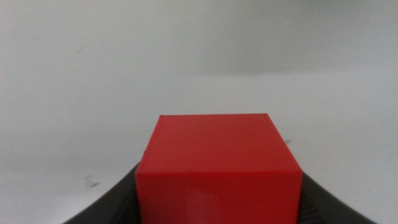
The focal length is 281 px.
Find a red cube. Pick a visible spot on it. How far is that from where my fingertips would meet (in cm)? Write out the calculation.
Where the fingertips would meet: at (214, 186), depth ≈ 11.9 cm
Red cube: at (219, 168), depth ≈ 9.0 cm
Ahead = object depth − fingertip depth = 9.0 − 11.9 = -2.9 cm
Right of the fingertips ≈ 0.0 cm
Down from the fingertips ≈ -1.3 cm
Total distance = √(ahead² + right² + down²) = √((-2.9)² + 0.0² + (-1.3)²) = 3.2 cm
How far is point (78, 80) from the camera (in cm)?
19.7
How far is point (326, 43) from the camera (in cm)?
18.0
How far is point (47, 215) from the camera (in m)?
0.240
